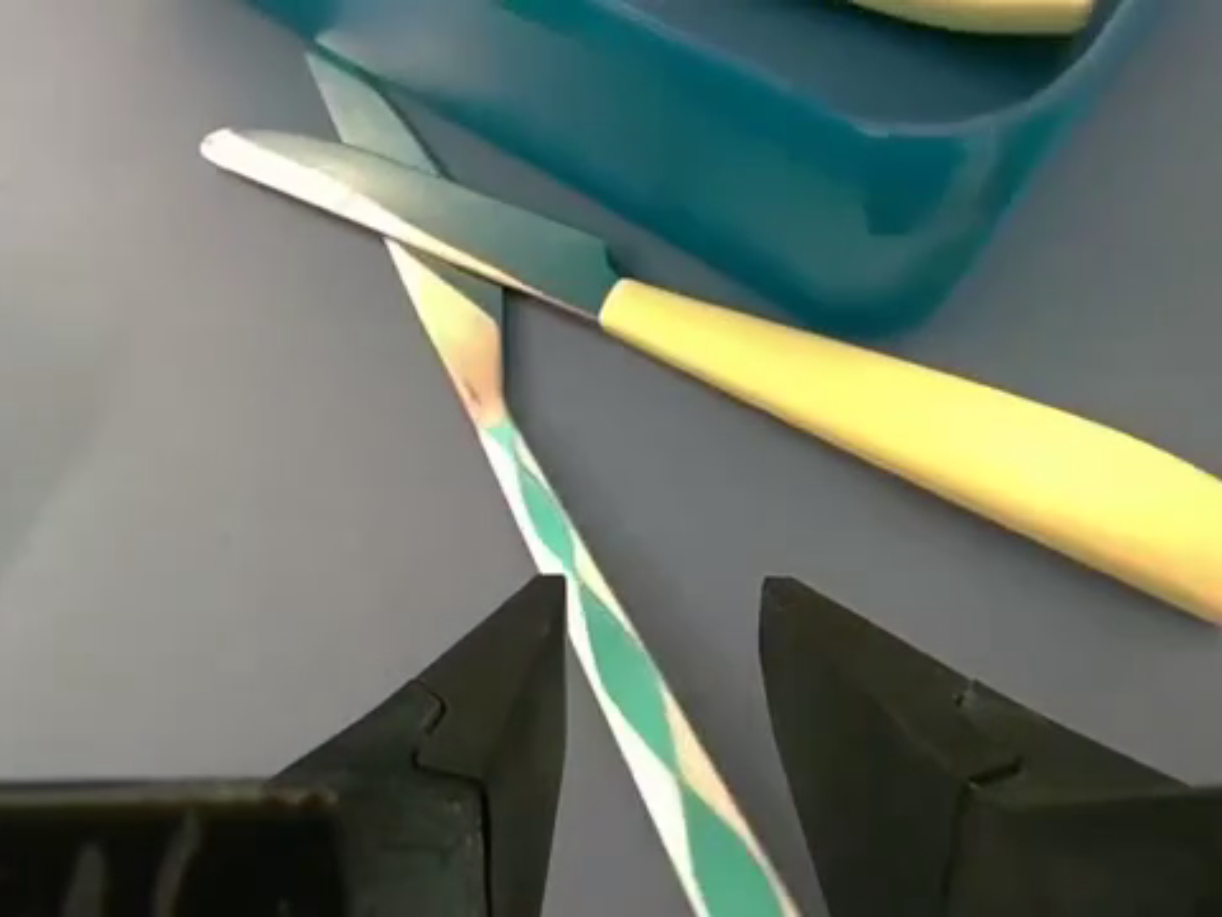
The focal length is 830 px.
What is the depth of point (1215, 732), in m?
0.118
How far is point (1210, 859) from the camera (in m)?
0.039
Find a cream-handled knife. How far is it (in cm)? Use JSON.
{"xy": [1050, 472], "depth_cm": 11.6}
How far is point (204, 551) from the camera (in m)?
0.161
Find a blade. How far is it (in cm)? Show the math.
Position in the image: (507, 243)
Opposite edges: (399, 241), (424, 174)
Size in the image = √((424 − 399)² + (241 − 174)²) = 72 px
Physical size ≈ 1.4 cm
Depth = focal length × physical size ÷ size in the image = 830 × 1.4 ÷ 72 = 16.1 cm
